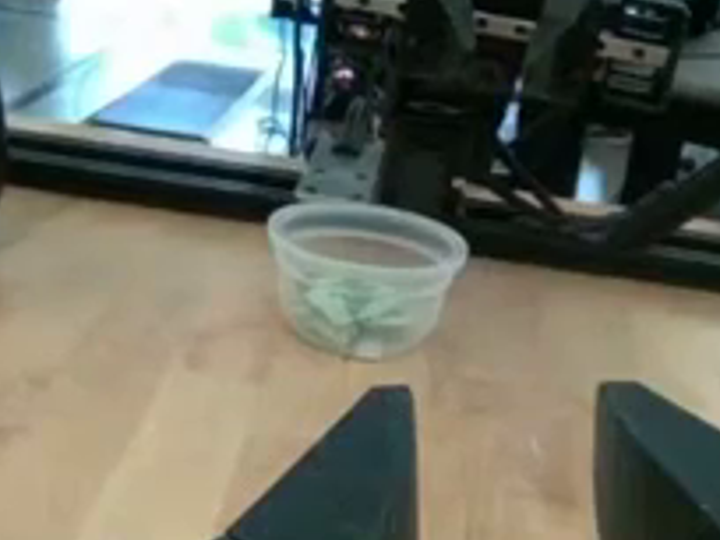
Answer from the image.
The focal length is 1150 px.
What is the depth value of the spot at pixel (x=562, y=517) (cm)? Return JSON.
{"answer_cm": 46.6}

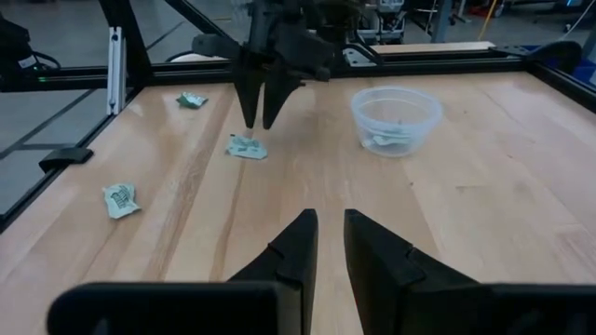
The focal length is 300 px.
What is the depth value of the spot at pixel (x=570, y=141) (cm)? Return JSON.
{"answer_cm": 37.3}

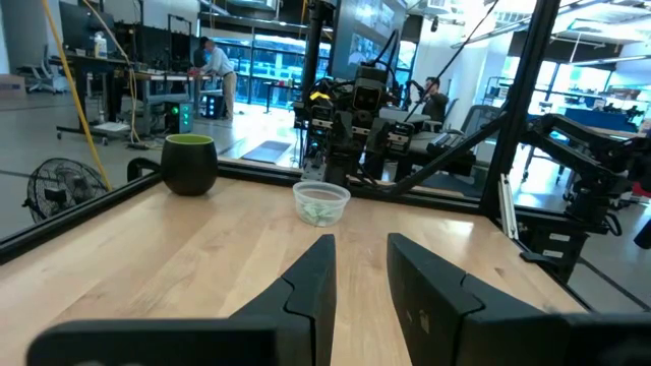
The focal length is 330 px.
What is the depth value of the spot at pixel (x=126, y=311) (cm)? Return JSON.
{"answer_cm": 32.1}

